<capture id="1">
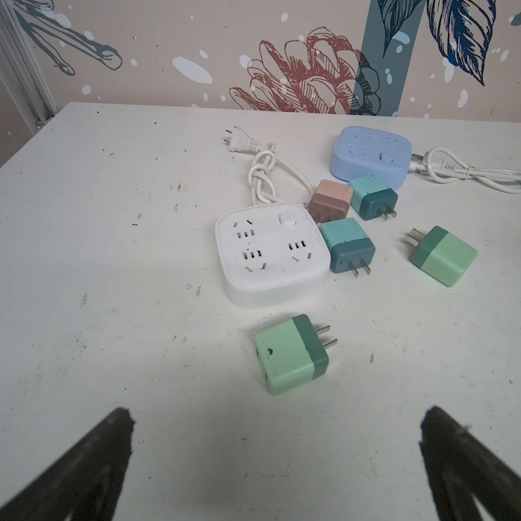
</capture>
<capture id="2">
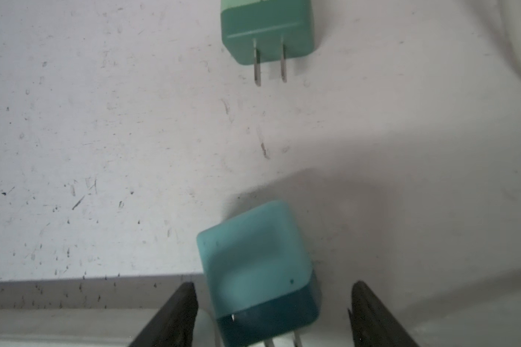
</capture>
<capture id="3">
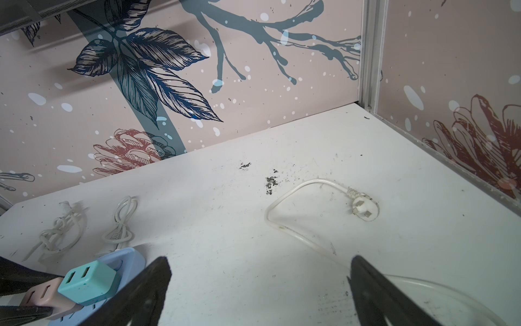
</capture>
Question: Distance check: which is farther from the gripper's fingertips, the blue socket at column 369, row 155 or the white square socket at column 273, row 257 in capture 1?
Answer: blue socket

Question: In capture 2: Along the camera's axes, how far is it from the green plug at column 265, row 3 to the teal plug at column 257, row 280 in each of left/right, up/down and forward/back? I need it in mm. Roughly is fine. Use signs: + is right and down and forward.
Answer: (-3, 108, -7)

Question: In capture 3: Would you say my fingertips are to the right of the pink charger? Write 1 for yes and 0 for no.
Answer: 1

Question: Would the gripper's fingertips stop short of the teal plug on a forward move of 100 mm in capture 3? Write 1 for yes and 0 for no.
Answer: 0

